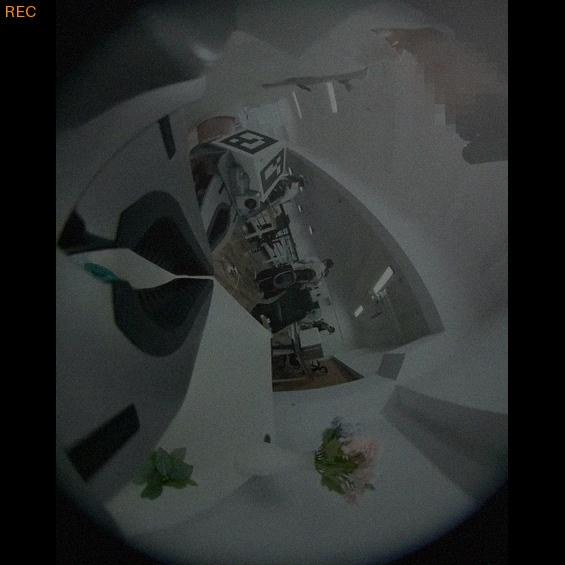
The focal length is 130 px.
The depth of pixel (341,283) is 465 centimetres.
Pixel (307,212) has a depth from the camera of 431 centimetres.
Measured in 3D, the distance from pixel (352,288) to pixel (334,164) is 388 centimetres.
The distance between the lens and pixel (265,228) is 321 centimetres.
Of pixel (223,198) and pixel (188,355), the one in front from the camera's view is pixel (188,355).
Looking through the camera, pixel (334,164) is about 237 centimetres away.
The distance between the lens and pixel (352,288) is 449 centimetres.
